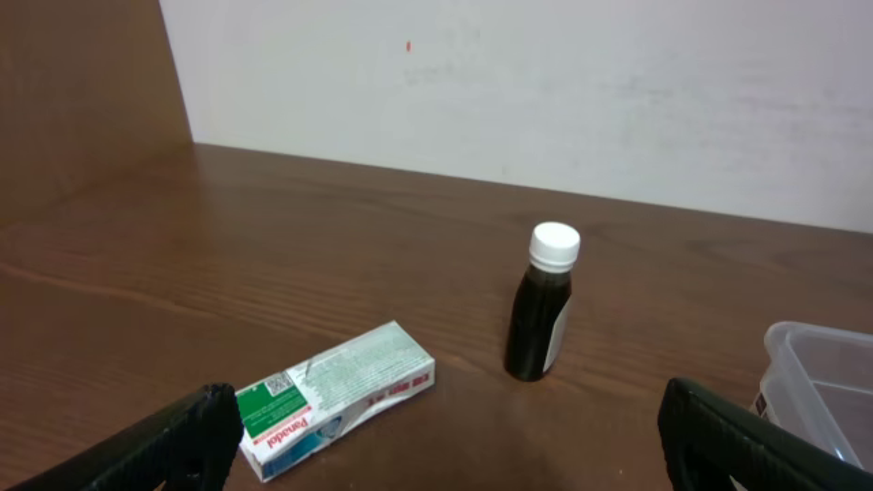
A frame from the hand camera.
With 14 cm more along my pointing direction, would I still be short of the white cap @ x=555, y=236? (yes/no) yes
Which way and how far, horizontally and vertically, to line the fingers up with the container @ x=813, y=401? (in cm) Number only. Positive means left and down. (-15.8, +6.8)
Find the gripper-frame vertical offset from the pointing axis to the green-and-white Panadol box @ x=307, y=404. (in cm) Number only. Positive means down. +12.2
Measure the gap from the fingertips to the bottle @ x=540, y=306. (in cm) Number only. 20.3
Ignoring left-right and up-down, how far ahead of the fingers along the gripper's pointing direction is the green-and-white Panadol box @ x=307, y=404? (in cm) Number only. 11.8
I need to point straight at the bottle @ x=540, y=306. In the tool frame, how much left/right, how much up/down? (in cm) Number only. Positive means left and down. (-6.6, +8.9)
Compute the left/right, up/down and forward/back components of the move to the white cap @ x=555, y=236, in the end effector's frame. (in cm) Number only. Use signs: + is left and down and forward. (-7.2, +4.2, +17.7)
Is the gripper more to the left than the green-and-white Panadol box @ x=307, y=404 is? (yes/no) no
